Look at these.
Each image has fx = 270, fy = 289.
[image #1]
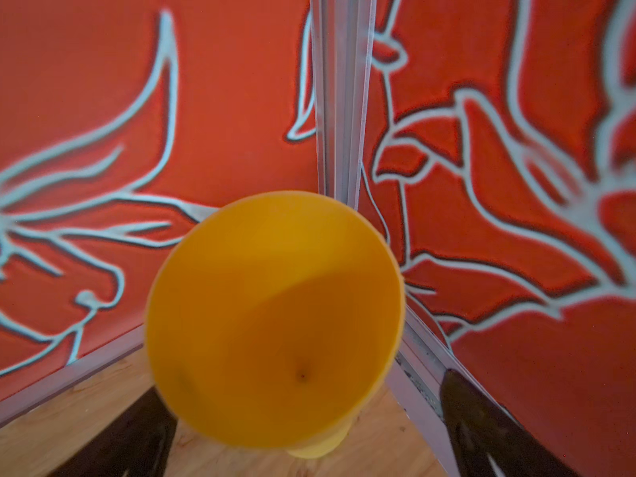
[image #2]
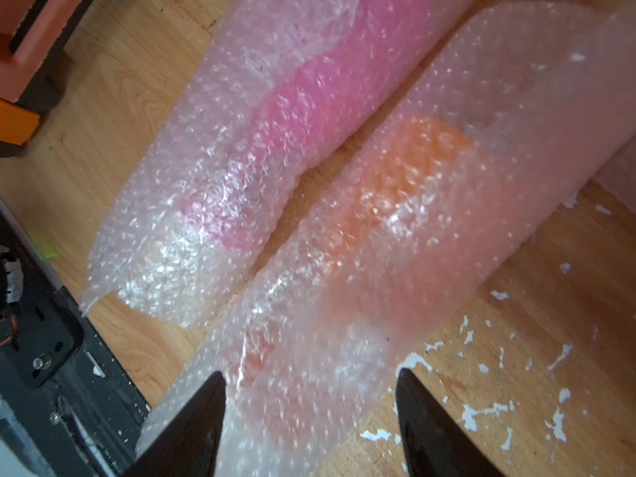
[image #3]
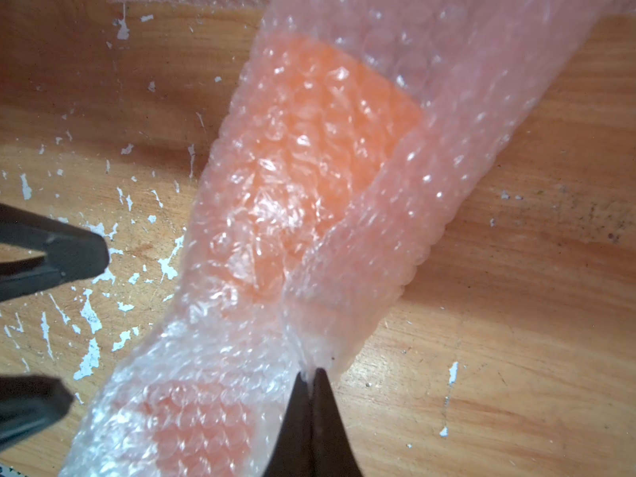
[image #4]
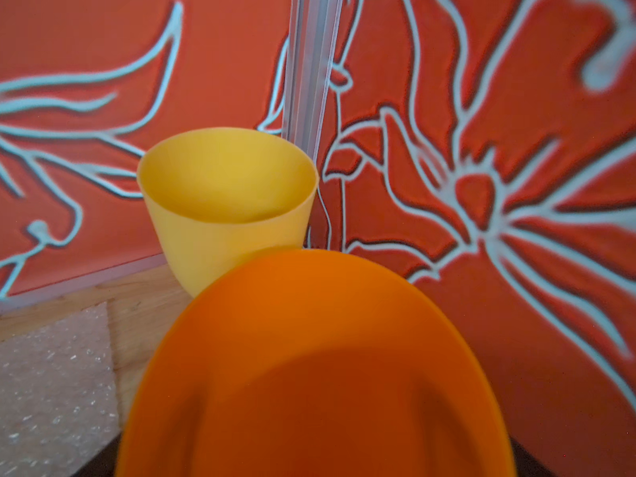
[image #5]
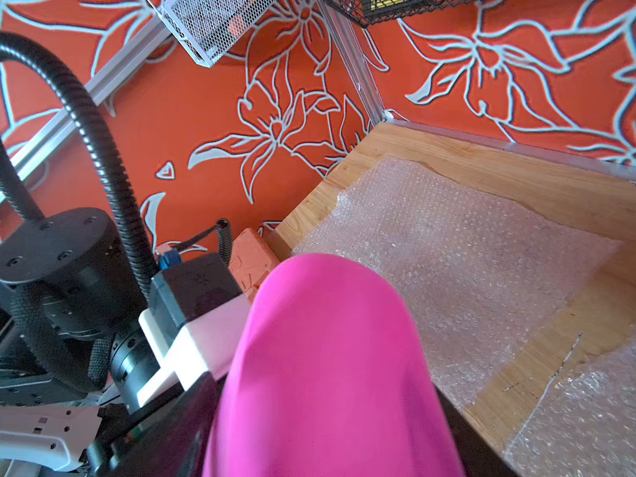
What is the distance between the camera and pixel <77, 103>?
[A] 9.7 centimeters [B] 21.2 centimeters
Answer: A
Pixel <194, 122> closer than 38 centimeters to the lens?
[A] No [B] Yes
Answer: A
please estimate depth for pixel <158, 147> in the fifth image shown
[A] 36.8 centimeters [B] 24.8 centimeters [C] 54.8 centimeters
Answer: C
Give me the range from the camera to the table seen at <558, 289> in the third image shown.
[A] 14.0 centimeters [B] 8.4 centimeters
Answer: A
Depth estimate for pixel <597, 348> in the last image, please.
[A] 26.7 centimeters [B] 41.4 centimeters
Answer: A
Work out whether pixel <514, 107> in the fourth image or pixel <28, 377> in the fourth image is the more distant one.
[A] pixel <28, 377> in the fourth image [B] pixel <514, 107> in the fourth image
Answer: A
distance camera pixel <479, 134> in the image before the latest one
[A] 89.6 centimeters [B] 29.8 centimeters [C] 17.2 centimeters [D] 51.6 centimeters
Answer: C
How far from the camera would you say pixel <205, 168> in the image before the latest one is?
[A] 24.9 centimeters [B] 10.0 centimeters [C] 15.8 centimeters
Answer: C
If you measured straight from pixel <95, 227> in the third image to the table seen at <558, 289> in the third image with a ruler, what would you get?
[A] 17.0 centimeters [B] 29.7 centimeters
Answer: B
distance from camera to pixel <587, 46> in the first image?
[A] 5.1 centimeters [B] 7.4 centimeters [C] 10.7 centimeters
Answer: C
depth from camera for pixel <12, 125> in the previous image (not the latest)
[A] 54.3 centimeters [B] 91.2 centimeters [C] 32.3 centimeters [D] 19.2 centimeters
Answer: D
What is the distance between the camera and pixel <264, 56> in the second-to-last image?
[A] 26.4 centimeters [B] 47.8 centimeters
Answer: A
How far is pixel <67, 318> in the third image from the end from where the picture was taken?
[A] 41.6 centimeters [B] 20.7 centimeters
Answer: B
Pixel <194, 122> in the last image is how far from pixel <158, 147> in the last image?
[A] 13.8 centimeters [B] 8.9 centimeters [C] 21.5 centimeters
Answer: B
